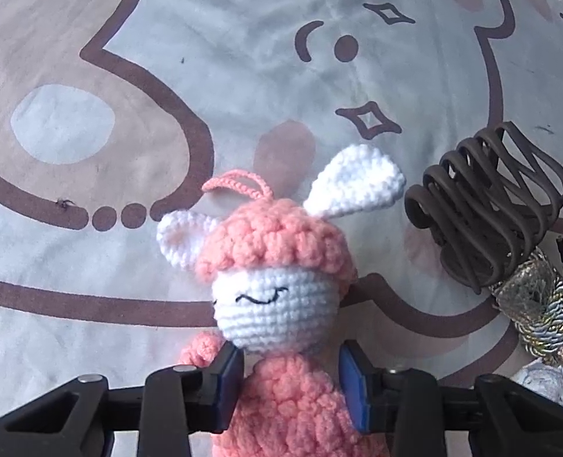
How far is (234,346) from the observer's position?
137 mm

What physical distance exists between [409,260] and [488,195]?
5.2cm

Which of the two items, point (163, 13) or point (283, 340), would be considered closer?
point (283, 340)

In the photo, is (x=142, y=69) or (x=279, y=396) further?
(x=142, y=69)

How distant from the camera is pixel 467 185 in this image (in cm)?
18.4

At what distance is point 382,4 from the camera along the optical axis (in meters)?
0.271

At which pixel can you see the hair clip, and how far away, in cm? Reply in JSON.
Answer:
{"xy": [488, 204], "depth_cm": 18.2}

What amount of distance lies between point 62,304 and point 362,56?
216mm

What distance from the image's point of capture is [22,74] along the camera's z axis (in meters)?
0.209

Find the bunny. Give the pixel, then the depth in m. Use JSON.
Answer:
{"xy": [287, 349], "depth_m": 0.139}

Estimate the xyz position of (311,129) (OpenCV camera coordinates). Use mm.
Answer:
(16, -52, 223)

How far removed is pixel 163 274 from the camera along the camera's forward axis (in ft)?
0.616

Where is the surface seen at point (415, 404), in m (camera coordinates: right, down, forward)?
(0.028, 0.037, 0.083)

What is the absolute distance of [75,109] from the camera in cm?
20.6

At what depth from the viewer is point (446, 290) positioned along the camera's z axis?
21.0 centimetres

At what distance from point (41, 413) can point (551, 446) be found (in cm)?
10.2

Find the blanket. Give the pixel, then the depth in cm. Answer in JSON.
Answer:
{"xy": [235, 18], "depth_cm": 24.2}

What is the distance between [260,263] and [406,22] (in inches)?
8.66

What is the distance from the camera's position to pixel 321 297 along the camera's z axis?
143 mm
